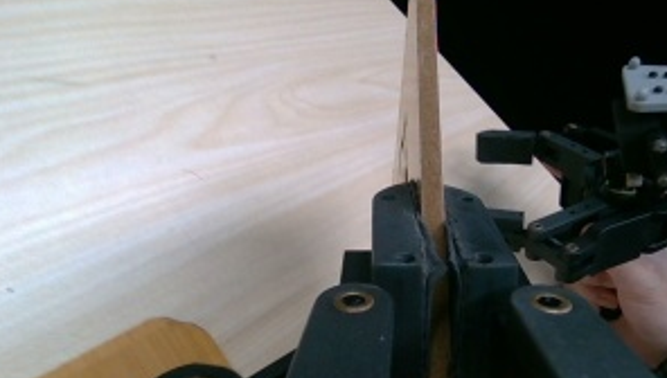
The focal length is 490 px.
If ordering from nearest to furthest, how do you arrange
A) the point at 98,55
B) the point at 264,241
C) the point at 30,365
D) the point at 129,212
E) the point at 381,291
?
the point at 381,291, the point at 30,365, the point at 129,212, the point at 264,241, the point at 98,55

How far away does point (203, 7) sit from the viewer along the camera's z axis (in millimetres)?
336

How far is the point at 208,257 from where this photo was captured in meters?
0.22

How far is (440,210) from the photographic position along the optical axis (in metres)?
0.09

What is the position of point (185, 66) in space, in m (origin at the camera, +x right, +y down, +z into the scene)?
(-0.084, -0.071, 0.293)

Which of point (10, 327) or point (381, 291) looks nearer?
point (381, 291)

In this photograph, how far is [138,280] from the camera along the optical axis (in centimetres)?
20.3

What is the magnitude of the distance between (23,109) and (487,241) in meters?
0.22

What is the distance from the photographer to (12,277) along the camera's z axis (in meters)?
0.18

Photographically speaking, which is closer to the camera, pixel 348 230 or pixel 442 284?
pixel 442 284

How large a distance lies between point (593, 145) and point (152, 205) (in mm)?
270

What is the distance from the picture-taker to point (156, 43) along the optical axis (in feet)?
0.96

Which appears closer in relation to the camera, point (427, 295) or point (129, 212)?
point (427, 295)

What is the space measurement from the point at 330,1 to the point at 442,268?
1.286ft

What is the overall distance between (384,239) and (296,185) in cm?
19.3

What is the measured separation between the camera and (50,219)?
20.2 cm

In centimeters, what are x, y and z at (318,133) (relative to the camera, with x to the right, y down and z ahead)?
(-0.8, -3.5, 31.4)

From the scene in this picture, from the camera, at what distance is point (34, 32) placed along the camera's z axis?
256 mm

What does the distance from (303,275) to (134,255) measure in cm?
7.6

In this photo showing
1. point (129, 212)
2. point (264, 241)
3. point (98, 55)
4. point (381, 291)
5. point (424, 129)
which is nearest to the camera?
point (381, 291)

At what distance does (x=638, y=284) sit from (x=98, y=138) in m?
0.30

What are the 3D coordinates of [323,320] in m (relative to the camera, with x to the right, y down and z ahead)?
(-0.001, 0.019, 0.069)

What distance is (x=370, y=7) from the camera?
1.520 ft
